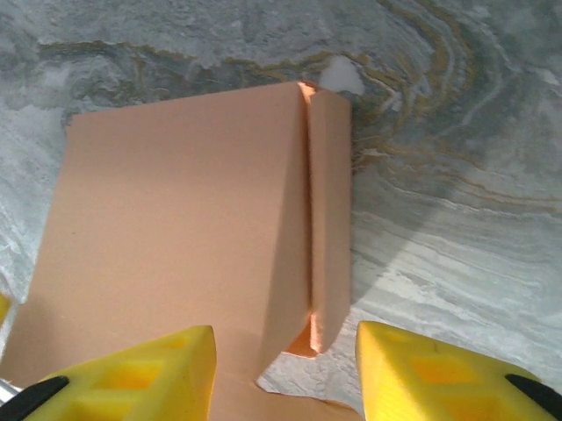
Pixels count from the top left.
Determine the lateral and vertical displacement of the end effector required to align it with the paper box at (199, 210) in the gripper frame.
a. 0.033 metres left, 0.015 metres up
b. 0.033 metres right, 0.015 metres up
a
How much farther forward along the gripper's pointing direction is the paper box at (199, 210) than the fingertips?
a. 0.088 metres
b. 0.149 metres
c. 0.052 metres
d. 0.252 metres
c
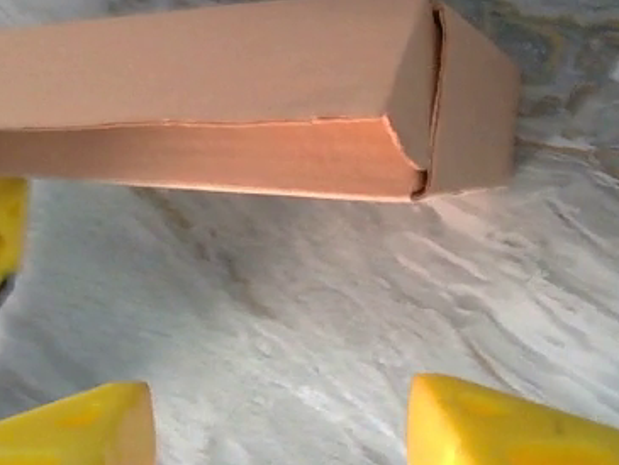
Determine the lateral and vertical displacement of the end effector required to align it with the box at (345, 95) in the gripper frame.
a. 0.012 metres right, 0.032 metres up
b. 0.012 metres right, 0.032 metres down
a
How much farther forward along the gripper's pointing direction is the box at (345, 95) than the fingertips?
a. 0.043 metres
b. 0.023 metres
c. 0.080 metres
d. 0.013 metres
a
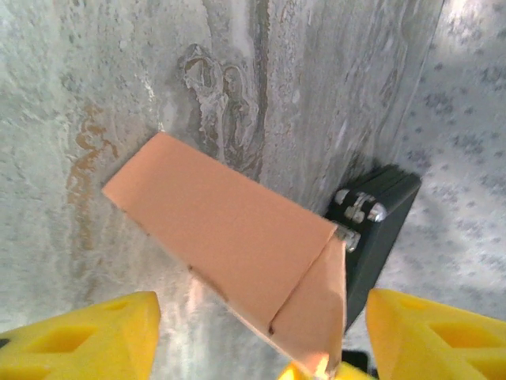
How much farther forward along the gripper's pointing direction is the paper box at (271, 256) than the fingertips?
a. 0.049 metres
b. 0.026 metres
b
